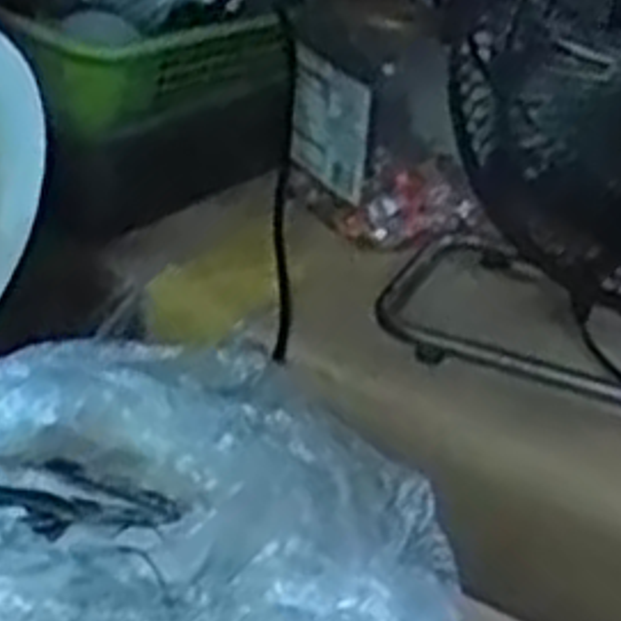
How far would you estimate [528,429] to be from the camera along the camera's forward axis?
838 mm

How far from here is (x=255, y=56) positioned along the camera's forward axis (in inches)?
40.87

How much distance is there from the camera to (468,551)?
87.7 cm

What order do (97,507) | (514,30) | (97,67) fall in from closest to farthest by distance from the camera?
(97,507), (514,30), (97,67)

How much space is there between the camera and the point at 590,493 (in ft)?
2.649

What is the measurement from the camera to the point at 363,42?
1.035 meters

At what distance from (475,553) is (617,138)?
0.850ft

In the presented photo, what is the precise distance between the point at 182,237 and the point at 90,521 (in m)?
0.375

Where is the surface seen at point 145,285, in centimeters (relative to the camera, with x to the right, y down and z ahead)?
(-10.7, -1.6, 97.2)

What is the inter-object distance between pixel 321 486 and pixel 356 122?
412 mm

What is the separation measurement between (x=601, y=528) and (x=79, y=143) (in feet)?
1.337

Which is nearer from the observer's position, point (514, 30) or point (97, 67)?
point (514, 30)

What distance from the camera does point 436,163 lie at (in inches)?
41.21

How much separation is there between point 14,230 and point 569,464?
0.326 meters

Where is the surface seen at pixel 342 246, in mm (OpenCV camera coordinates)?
(22, -43, 1005)

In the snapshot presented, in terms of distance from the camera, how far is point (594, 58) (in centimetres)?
80.7

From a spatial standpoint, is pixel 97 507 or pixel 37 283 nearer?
pixel 97 507

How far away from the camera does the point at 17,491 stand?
65.5cm

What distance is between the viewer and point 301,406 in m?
0.661

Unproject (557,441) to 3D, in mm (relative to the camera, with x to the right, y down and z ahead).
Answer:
(141, 74, 833)

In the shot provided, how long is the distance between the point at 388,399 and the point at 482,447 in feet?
0.219

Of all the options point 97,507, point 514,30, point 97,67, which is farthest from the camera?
point 97,67
